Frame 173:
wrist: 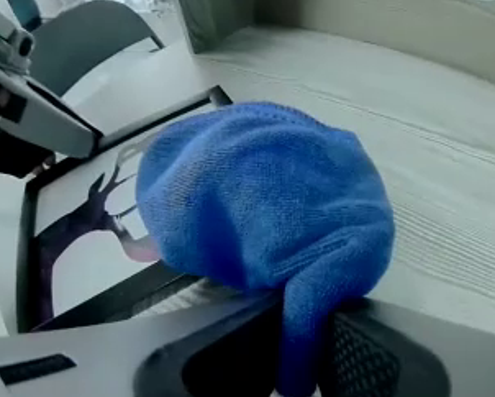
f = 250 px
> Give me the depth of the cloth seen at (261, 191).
10.3cm
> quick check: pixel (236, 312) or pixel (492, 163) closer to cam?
pixel (236, 312)
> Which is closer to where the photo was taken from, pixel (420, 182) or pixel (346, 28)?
pixel (420, 182)
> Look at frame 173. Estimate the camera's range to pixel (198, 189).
11.3cm
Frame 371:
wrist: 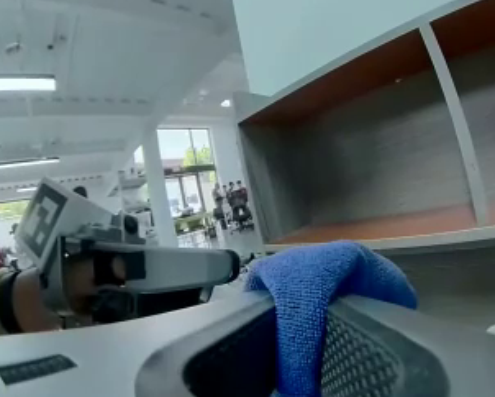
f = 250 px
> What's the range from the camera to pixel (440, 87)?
25.5cm
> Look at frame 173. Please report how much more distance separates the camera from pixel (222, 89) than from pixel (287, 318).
12.6cm
